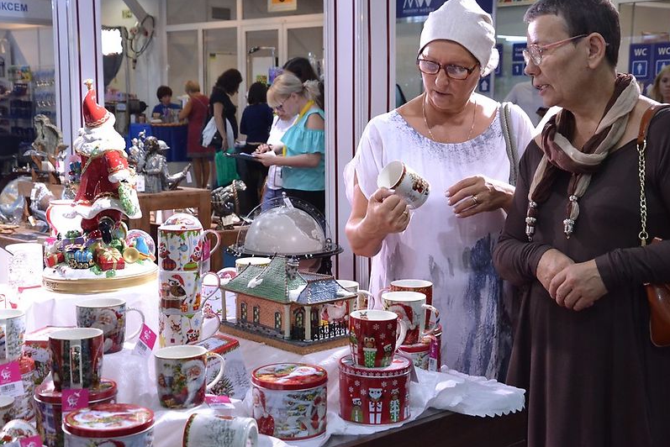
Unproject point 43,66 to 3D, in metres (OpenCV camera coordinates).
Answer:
(-2.10, -1.13, 6.08)

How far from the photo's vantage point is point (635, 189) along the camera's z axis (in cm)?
169

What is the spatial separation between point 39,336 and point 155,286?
0.83m

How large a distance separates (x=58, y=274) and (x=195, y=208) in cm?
200

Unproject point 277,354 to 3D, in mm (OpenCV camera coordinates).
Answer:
(-108, 249, 1596)

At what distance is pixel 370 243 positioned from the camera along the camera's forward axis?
205cm

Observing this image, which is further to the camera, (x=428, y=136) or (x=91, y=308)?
(x=428, y=136)

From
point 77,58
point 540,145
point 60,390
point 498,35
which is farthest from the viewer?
point 498,35

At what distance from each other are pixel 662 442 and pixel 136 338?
1.11 meters

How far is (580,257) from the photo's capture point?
175cm

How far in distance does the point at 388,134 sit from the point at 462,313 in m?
0.49

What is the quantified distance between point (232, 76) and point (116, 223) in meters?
5.44

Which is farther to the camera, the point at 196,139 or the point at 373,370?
the point at 196,139

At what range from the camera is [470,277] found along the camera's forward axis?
2.10 m

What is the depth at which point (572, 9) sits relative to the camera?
5.75 ft

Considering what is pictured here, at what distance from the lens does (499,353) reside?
212 cm

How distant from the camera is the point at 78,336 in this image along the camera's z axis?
1.31 meters

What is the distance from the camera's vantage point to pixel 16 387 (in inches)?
53.1

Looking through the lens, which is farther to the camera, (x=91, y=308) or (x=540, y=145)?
(x=540, y=145)

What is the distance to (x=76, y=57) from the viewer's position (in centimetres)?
432

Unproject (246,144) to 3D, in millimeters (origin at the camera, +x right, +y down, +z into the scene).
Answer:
(-653, -582, 6246)

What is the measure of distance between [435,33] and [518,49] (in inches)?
199

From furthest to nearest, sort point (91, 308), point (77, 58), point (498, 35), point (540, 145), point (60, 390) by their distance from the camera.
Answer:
point (498, 35), point (77, 58), point (540, 145), point (91, 308), point (60, 390)
